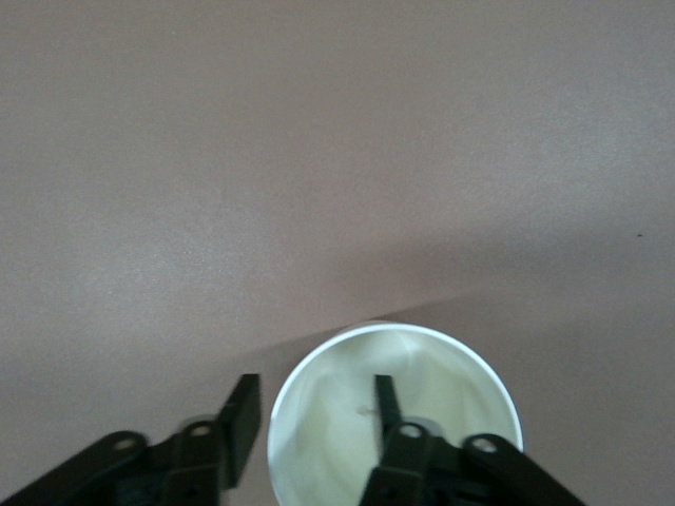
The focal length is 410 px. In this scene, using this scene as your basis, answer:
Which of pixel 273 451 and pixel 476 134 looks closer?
pixel 273 451

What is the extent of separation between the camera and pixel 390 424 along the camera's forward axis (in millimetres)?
124

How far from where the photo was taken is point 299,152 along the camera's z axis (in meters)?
0.21

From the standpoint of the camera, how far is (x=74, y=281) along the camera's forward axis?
20.8 cm

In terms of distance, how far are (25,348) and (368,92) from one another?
220 mm

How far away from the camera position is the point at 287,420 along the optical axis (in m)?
0.16

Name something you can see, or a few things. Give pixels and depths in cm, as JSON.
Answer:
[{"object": "cup", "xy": [449, 371], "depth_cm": 18.2}]

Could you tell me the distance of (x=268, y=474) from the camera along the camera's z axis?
0.20 metres

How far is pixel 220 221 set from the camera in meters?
0.21

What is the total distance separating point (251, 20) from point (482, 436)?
0.708 feet

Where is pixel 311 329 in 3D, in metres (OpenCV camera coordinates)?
(-0.015, 0.036, 0.206)

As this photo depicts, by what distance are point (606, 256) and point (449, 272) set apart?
8.0cm

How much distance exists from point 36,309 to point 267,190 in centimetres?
13.4

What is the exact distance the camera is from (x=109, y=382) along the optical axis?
0.680 feet

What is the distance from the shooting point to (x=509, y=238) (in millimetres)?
206

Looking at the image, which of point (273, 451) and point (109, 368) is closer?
point (273, 451)

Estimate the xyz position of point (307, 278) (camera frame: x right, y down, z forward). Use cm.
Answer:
(-1.7, 1.1, 20.7)
